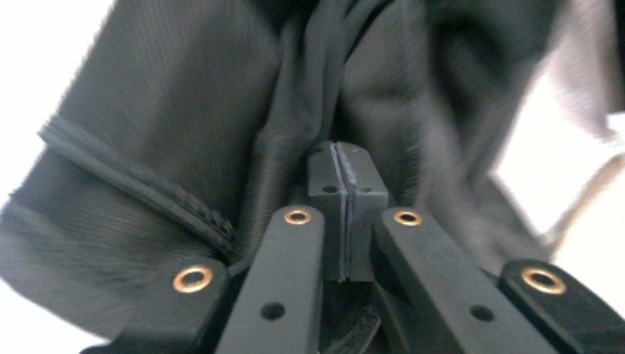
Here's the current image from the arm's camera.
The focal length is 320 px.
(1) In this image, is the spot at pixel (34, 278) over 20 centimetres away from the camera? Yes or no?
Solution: No.
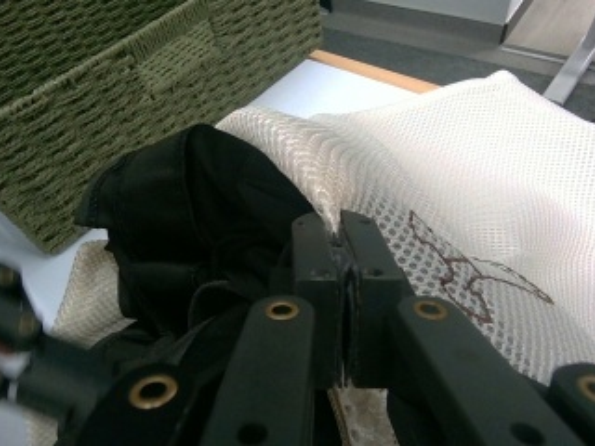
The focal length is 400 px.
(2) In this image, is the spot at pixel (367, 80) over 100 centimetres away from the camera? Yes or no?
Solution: No.
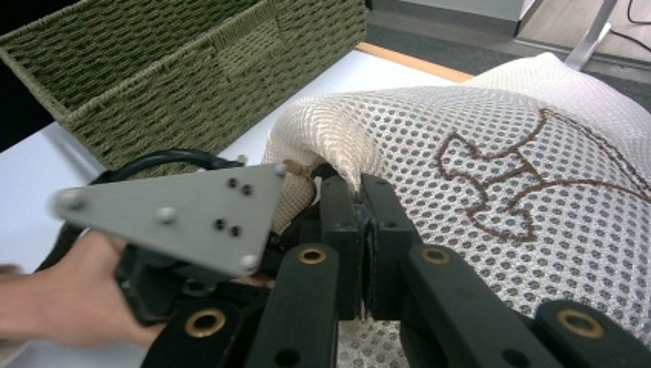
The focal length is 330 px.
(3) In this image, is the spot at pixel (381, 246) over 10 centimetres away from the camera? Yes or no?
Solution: No.
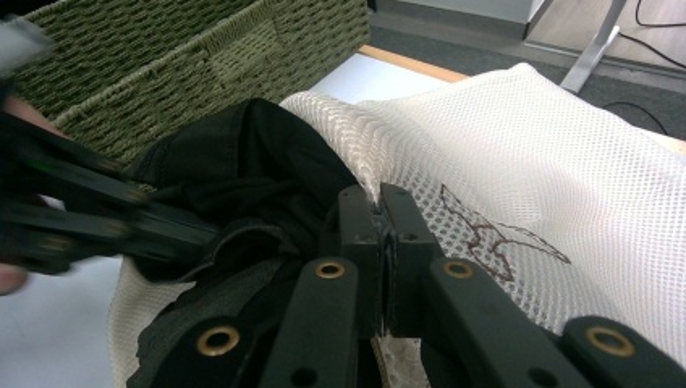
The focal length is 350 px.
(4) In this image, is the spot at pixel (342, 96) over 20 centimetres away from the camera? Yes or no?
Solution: Yes.
